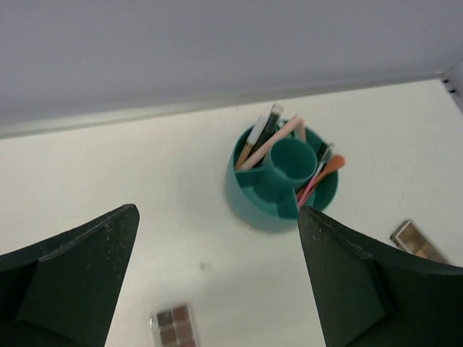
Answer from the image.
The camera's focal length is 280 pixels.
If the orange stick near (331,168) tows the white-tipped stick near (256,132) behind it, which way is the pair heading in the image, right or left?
Right.
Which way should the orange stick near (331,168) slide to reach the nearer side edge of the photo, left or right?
Right.
